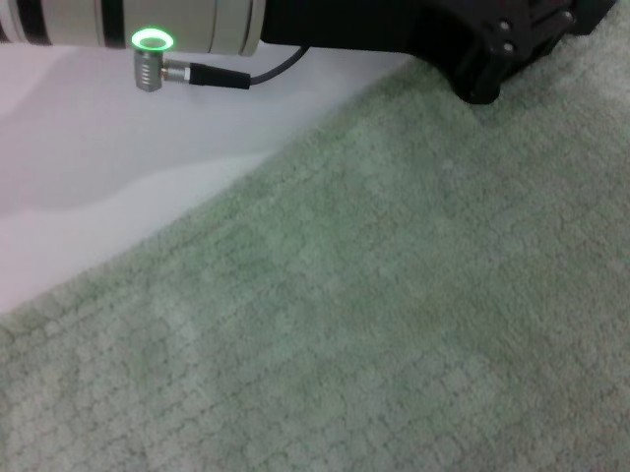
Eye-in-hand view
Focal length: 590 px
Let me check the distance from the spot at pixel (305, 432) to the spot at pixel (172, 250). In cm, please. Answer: It's about 9.4 centimeters.
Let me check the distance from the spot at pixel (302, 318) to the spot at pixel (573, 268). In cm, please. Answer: It's about 10.2 centimeters.
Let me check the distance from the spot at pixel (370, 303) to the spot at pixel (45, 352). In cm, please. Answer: It's about 13.5 centimeters.
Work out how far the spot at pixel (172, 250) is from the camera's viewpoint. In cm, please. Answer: 25.2 centimeters.
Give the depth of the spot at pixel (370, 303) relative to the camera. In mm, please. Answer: Depth: 228 millimeters.
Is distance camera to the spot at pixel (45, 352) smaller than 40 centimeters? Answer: yep
